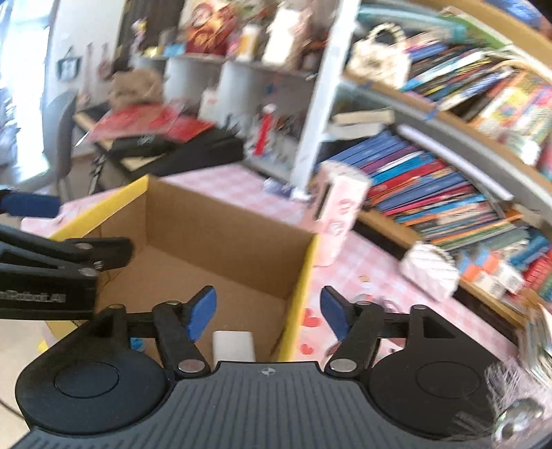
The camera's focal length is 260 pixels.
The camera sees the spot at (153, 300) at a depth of 29.8 centimetres.
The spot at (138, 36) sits 136.1 centimetres from the camera.
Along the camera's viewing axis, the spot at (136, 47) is 145.2 centimetres out.
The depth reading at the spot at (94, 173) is 114.6 centimetres.
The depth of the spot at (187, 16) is 105.1 centimetres.
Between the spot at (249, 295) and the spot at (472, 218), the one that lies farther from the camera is the spot at (472, 218).
